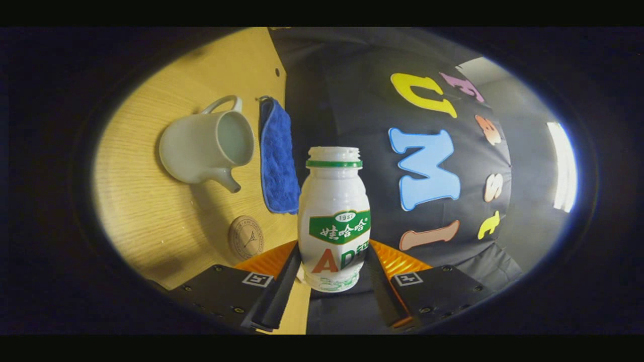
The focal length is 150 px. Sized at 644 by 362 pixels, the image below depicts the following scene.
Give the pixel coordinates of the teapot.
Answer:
(204, 145)

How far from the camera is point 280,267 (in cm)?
9.4

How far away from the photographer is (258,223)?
0.818ft

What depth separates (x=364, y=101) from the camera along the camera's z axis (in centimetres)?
44.2

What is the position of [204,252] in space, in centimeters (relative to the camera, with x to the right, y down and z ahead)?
(-13.0, 7.3, 11.1)

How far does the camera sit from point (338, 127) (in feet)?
1.543

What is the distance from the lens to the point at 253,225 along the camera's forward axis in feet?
0.766

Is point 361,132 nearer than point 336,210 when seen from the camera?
No

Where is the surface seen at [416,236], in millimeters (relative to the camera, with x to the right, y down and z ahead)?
(410, 214, 535)

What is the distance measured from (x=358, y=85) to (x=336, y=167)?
0.584 metres

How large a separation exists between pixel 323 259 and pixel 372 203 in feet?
1.451

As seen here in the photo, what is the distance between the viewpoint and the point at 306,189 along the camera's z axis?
0.357ft

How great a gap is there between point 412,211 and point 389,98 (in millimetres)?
511

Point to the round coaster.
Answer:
(245, 237)

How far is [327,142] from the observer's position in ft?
1.576

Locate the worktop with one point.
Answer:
(146,216)

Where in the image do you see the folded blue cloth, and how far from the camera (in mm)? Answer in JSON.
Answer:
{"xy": [277, 156], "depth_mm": 332}

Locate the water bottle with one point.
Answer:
(334,221)

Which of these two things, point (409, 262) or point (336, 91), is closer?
point (409, 262)

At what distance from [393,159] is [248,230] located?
0.493m

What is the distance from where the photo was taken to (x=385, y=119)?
1.478ft

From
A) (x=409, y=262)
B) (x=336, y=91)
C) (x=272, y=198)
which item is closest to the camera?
(x=409, y=262)
